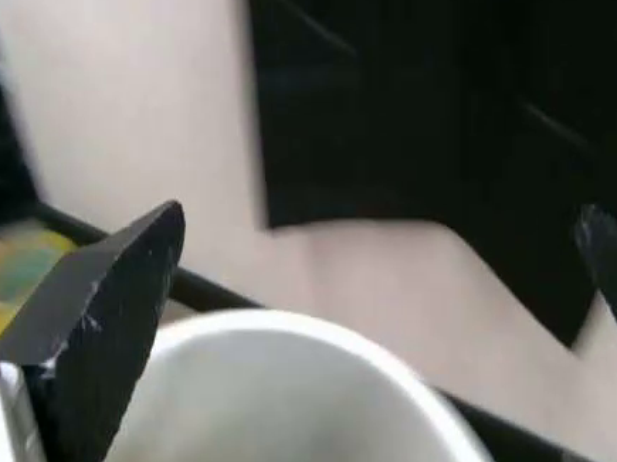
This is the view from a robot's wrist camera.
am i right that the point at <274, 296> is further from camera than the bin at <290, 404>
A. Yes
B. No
A
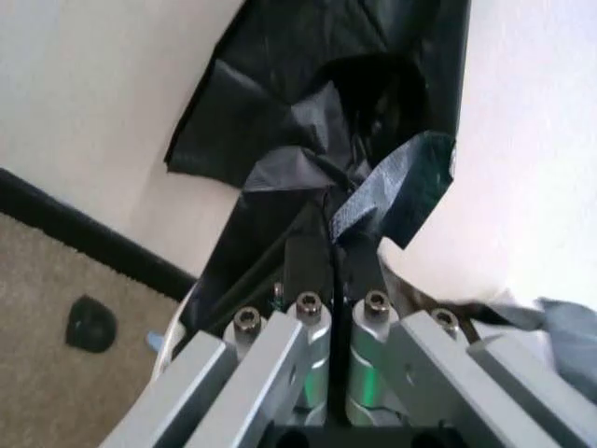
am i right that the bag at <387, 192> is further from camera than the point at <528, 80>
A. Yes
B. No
B
